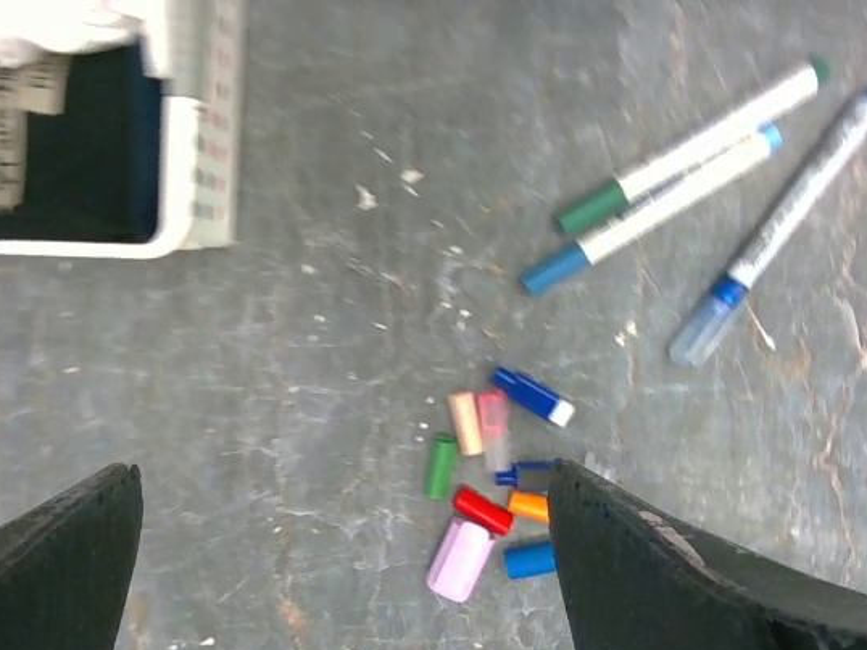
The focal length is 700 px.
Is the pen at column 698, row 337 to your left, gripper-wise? no
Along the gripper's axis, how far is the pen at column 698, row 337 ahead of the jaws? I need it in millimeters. 137 mm from the fingertips.
